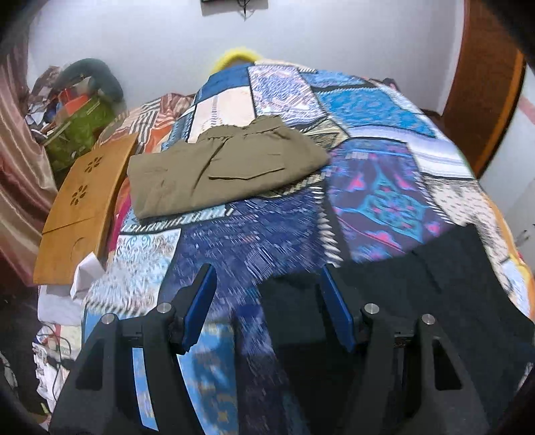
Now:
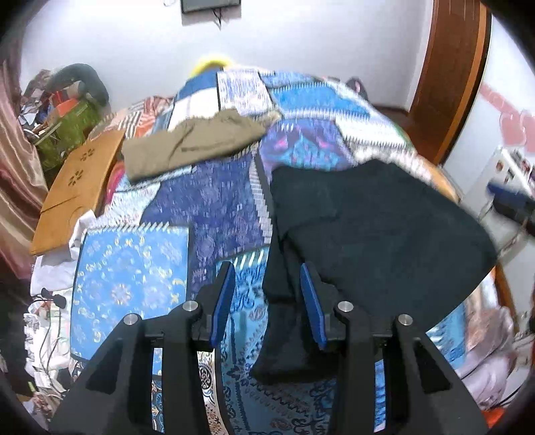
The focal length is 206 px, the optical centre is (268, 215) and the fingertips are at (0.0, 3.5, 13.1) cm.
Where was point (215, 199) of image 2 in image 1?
[267, 274]
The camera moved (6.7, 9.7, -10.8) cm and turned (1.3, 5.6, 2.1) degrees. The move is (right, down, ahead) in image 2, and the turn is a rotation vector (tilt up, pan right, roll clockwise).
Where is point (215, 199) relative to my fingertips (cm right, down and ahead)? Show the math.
In image 1: (267, 274)
Lens distortion: small
Corrected for the turn = (267, 274) rotated by (-1.3, -5.6, -2.1) degrees = (249, 280)
Parallax in y = 280 - 199 = 81 px
Pixels from centre = 280 - 215 = 65 px
Depth = (focal length × move down - pixels from centre × move ahead) / parallax = (206 × 9.7 - 65 × (-10.8)) / 81 = (1998.2 - (-702)) / 81 = 2700.2 / 81 = 33.3 cm
Right of the camera ≈ -8.8 cm
Down from the camera ≈ -2.6 cm
From the fingertips = (right, down, depth) - fingertips = (-8.8, -2.6, 33.3) - (0.0, 3.5, 13.1) = (-8.8, -6.1, 20.2) cm
Between the fingers? no
